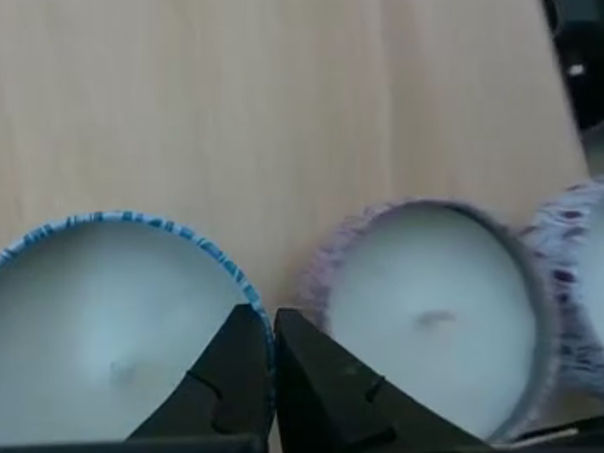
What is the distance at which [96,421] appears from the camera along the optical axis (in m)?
0.117

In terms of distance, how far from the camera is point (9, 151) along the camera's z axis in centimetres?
28.6

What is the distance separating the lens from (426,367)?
13.8 cm

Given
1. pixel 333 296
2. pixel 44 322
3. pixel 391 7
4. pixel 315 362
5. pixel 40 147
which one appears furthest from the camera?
pixel 40 147

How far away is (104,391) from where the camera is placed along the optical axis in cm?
11.8

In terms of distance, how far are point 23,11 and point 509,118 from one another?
266mm

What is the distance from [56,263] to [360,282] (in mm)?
71

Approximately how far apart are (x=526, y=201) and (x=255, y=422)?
163 mm

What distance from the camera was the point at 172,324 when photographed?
12.0 centimetres

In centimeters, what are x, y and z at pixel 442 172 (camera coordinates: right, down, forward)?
(4.6, -1.8, 19.7)

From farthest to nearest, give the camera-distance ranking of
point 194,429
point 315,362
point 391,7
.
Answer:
point 391,7, point 315,362, point 194,429

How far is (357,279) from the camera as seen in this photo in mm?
139

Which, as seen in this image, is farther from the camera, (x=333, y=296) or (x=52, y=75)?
(x=52, y=75)

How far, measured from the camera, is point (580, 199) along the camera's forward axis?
165 mm

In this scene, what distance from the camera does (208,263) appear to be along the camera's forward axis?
0.384 ft

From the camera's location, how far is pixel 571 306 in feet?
0.500

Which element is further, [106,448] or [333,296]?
[333,296]

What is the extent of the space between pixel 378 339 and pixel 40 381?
77mm

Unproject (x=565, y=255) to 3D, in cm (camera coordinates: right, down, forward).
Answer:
(6.7, 0.8, 15.6)

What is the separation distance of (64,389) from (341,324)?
65 mm

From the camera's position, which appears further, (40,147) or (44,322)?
(40,147)

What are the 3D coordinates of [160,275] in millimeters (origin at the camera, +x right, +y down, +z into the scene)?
(-31, 11, 119)
